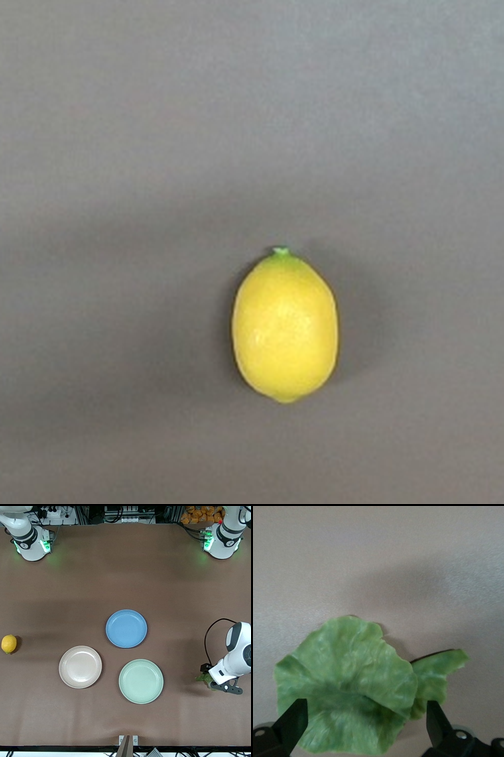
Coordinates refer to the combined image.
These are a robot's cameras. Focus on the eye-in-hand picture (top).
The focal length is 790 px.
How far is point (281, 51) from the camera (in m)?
0.46
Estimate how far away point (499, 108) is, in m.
0.46
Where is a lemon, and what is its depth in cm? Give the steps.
Position in the image: (285, 328)
Edges: (285, 248), (285, 403)
Size in pixels = 403 − 248 = 155 px
Real size ≈ 9.0 cm
Distance = focal length × real size ÷ size in pixels = 790 × 9.0 ÷ 155 = 45.9 cm
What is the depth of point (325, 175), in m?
0.47
